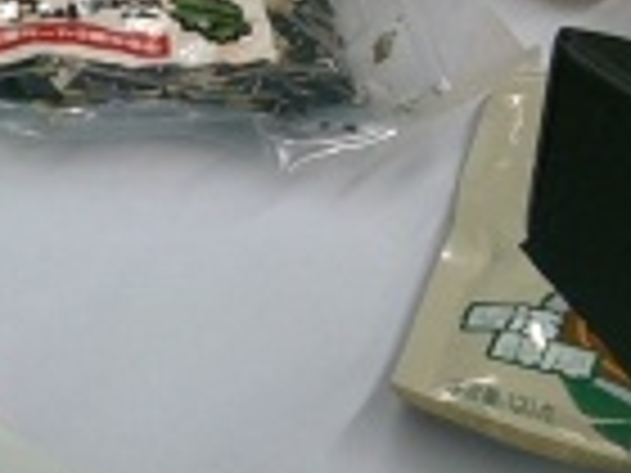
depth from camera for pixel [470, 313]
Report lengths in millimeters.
260 mm
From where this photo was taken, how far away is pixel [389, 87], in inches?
12.5 in
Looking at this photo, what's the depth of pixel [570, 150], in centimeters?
10.7 cm
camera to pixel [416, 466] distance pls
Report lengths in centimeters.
23.6 cm
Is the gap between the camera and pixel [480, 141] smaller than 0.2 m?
nope
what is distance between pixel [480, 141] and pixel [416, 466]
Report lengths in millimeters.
122 mm
